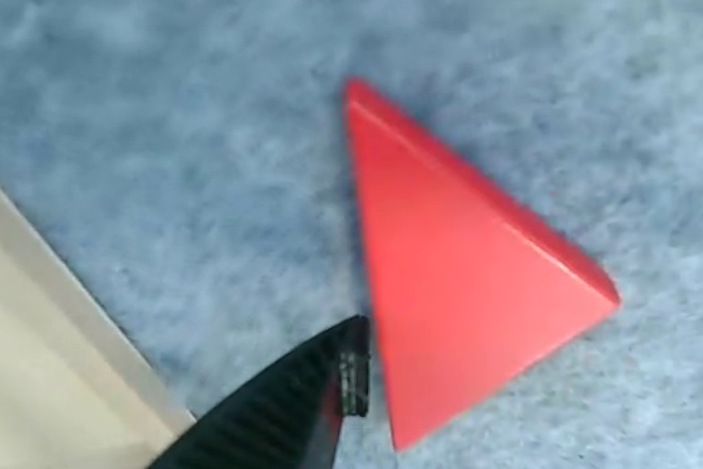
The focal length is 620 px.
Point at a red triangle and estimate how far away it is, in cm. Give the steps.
Location: (478, 289)
Opposite edges: (367, 266), (560, 236)
Apparent size = √((560 - 367)² + (266 - 236)²) = 195 px
Physical size ≈ 3.8 cm
Depth = focal length × physical size / apparent size = 620 × 3.8 / 195 = 12.1 cm
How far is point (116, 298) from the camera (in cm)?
13.4
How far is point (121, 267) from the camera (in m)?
0.13
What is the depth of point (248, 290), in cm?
13.2
